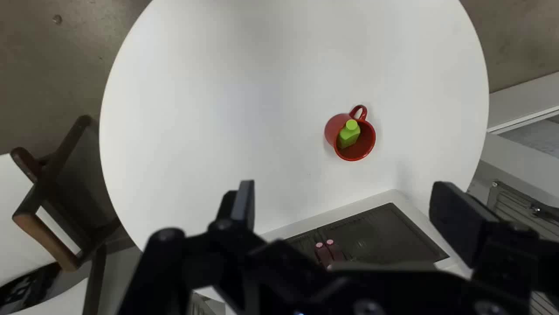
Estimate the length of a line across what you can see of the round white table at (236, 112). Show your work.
Physical span ~ 83.3 cm
Edges: (100, 129), (487, 82)
Apparent span = sqrt((487 - 100)**2 + (129 - 82)**2) = 390 px
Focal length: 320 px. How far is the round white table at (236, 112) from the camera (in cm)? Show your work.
Depth = focal length * physical span / apparent span = 320 * 83.3 / 390 = 68.3 cm
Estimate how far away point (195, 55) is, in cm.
60.3
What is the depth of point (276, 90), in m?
0.653
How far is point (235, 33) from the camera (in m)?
0.599
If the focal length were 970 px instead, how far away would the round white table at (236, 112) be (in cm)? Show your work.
Depth = focal length * physical span / apparent span = 970 * 83.3 / 390 = 207.2 cm
